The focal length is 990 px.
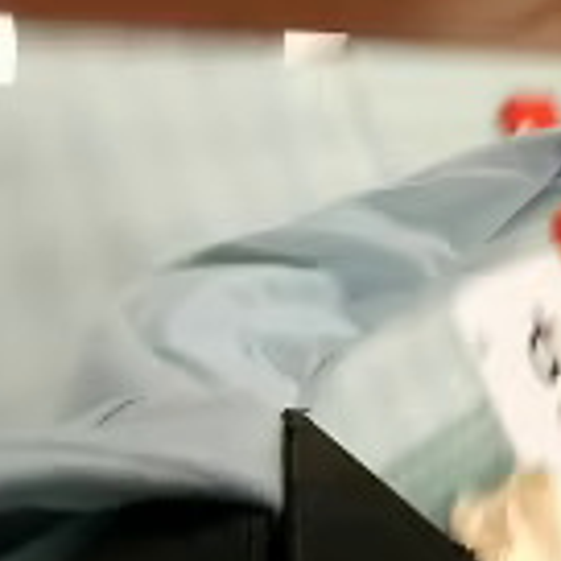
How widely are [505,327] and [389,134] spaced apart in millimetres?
240

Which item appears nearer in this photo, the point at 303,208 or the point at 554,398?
the point at 303,208

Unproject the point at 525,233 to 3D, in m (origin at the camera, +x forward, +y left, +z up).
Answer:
(1.187, -0.294, 0.057)

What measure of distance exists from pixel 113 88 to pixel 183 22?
141 mm

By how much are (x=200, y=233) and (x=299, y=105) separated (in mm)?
233

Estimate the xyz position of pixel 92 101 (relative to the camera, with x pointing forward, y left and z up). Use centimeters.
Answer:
(73.4, 13.8, 13.3)

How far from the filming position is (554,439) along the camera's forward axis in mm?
1030

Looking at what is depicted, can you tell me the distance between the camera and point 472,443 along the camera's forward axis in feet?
3.042

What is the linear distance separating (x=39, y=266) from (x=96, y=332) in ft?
0.188

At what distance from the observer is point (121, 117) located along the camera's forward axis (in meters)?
0.751

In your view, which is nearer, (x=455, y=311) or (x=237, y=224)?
(x=237, y=224)

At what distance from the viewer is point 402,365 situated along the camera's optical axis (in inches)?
35.48

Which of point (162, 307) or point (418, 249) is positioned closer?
point (162, 307)

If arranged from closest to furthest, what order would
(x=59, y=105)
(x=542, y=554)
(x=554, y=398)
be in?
1. (x=59, y=105)
2. (x=542, y=554)
3. (x=554, y=398)

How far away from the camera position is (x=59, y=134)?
692mm

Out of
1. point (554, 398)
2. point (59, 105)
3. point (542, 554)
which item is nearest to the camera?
point (59, 105)

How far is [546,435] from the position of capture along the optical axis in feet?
3.360

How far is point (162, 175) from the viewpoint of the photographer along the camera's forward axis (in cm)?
75.8

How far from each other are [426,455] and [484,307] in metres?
0.228

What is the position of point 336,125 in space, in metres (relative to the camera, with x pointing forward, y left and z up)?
(0.976, -0.055, 0.152)

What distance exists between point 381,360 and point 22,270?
36.5 centimetres

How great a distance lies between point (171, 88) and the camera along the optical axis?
2.667 ft

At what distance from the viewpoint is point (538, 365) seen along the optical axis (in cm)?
107.3
